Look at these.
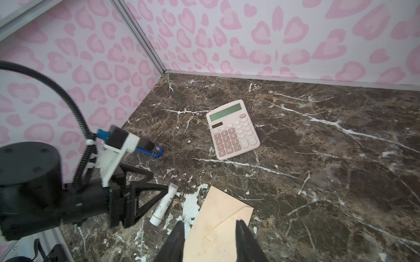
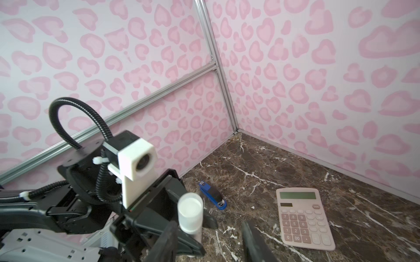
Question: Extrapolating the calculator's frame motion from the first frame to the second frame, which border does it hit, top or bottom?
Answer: bottom

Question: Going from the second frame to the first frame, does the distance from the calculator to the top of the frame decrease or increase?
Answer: decrease

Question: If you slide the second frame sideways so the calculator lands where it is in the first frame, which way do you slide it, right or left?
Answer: left

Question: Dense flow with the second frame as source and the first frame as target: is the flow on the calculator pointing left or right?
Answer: left

